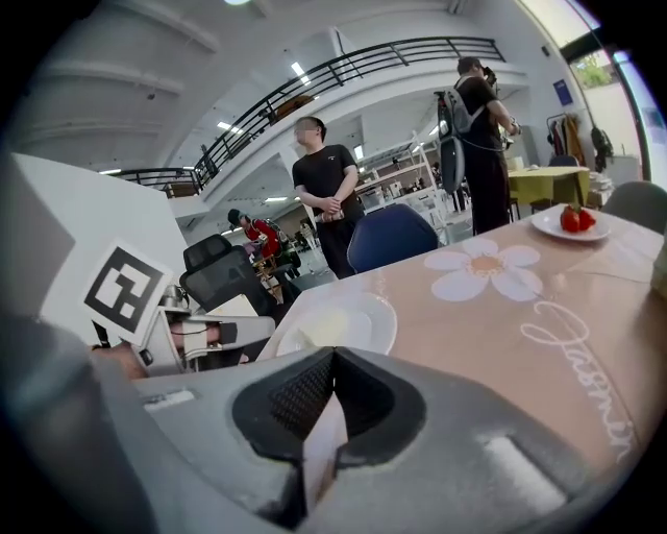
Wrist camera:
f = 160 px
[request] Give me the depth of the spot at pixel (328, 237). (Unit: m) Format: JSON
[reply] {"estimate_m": 1.10}
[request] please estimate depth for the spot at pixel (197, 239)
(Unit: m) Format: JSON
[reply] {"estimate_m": 3.24}
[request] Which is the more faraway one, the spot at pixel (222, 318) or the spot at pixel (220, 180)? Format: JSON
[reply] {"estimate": "spot at pixel (220, 180)"}
